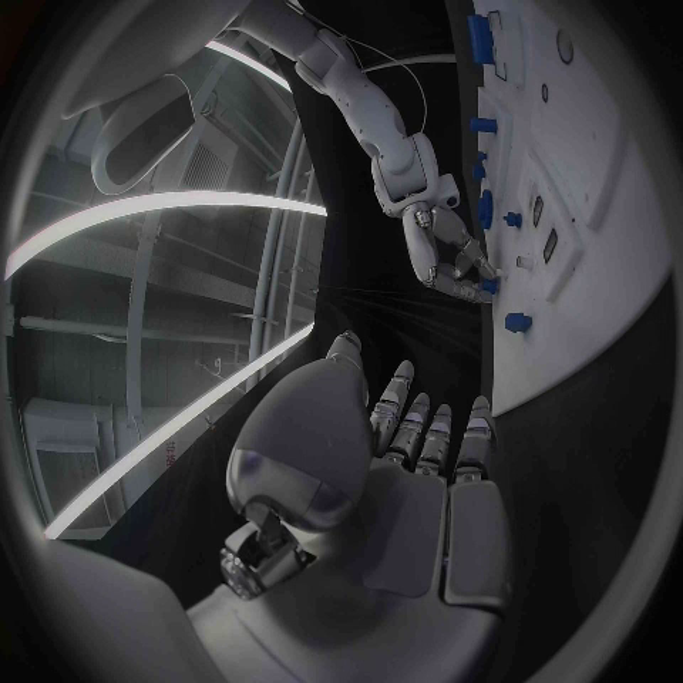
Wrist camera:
[INFO] nearer item, point column 500, row 397 vs point column 256, row 345: point column 500, row 397
[INFO] point column 407, row 286 depth (m): 1.13
[INFO] camera-to-point column 246, row 326 distance (m): 2.47
